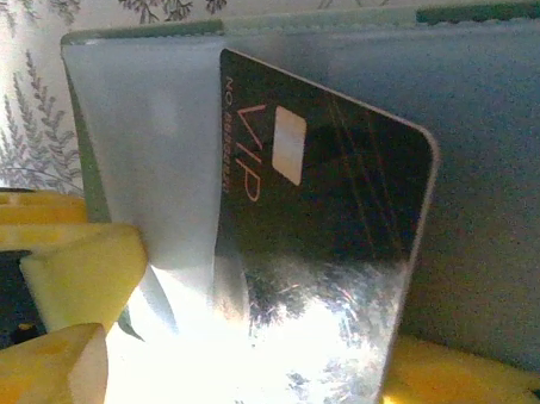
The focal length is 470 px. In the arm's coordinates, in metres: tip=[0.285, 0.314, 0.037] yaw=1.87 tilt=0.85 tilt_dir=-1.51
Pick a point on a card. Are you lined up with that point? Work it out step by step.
Card: pixel (328, 176)
Where the gripper would land if it went straight down: (249, 325)
Gap right in the picture ≈ 0.021 m
Gap up in the picture ≈ 0.038 m
Picture right, in the arm's axes = (cos(yaw), sin(yaw)) = (cos(1.87), sin(1.87)) = (-0.295, 0.956)
Picture up, in the arm's axes = (-sin(yaw), cos(yaw)) = (-0.956, -0.295)
Move = gap right × picture right + gap up × picture up = 0.021 × (-0.295, 0.956) + 0.038 × (-0.956, -0.295) = (-0.043, 0.009) m
Goal = tip + move = (0.285, 0.314) + (-0.043, 0.009) = (0.242, 0.323) m
Distance to move = √((-0.043)² + 0.009²) = 0.044 m
Lined up (within 0.02 m)? 0.044 ≥ 0.02, so no
